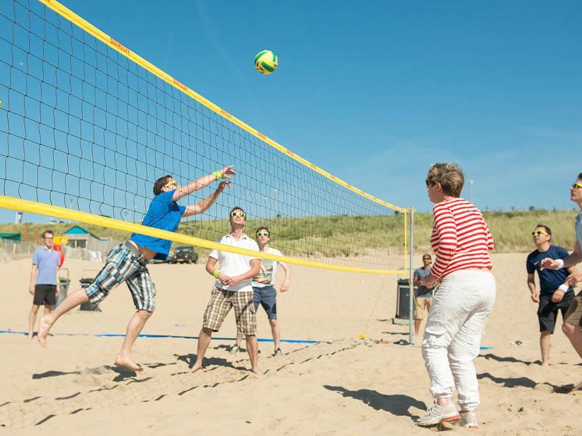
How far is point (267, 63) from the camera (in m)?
5.613
